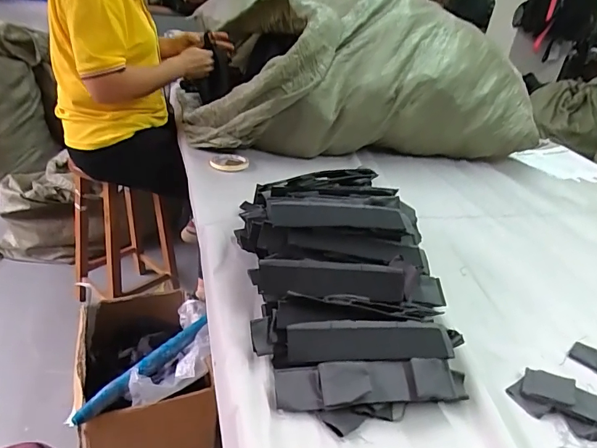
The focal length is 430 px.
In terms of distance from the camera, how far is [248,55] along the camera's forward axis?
1.719 m

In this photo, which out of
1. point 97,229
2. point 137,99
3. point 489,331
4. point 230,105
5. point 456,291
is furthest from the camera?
point 97,229

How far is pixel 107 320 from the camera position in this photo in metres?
1.246

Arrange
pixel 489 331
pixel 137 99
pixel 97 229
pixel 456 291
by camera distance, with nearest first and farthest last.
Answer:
pixel 489 331
pixel 456 291
pixel 137 99
pixel 97 229

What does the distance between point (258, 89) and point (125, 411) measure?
775mm

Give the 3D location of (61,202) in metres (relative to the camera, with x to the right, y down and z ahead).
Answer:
(-0.925, -0.083, 1.665)

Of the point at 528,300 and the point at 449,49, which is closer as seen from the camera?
the point at 528,300

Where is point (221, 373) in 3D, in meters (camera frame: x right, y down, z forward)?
(-0.092, 0.178, 0.513)

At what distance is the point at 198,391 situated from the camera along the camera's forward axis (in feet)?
3.295

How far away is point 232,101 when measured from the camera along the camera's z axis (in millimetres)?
981

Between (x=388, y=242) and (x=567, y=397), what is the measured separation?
27.1cm

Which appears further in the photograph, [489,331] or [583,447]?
[489,331]

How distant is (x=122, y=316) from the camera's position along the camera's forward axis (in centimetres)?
126.6

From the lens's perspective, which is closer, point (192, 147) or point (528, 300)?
point (528, 300)

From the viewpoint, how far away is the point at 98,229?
1.751 m

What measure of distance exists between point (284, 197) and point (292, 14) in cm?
99.6

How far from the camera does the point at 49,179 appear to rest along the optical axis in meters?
1.650

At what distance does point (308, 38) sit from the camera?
96.9cm

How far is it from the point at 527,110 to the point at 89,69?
1.138 metres

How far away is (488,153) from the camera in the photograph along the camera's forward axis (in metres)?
1.214

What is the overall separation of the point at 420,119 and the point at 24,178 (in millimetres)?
1678

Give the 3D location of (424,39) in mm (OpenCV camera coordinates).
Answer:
(329, -483, 1136)

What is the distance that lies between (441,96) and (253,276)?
735mm
